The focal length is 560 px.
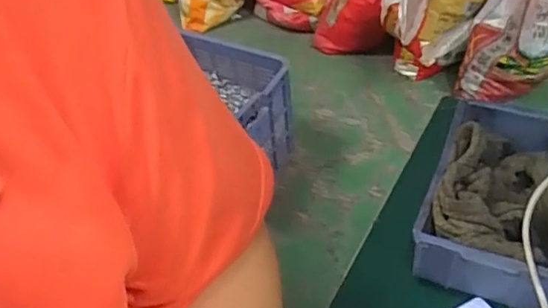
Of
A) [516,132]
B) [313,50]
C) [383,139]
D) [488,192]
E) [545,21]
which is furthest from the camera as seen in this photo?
[313,50]

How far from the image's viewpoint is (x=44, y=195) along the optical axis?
15.8 cm

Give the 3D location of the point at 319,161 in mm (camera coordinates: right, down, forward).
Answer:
(135, 24, 1679)

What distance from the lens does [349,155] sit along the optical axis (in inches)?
65.17

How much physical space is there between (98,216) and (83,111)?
33 mm

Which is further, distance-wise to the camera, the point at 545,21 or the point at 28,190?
the point at 545,21

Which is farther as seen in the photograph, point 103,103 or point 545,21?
point 545,21

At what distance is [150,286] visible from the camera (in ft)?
0.769

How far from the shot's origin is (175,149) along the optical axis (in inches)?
8.13

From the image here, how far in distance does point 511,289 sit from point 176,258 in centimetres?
22.7

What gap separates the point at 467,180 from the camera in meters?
0.360

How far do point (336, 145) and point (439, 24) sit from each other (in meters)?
0.512

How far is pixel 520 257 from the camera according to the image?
0.322 metres

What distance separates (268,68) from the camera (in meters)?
1.560

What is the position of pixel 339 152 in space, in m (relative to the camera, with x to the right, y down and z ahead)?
(0.196, -0.005, 1.684)

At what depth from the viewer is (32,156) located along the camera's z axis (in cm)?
15.4

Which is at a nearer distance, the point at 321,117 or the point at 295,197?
the point at 295,197

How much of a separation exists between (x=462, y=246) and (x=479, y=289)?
0.048 m

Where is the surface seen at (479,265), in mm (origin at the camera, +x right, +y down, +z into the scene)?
(124, 67, 336)

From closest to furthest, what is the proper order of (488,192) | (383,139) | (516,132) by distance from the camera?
1. (488,192)
2. (516,132)
3. (383,139)

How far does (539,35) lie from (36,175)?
60.22 inches

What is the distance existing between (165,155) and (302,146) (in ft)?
5.175

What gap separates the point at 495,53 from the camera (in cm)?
160.3
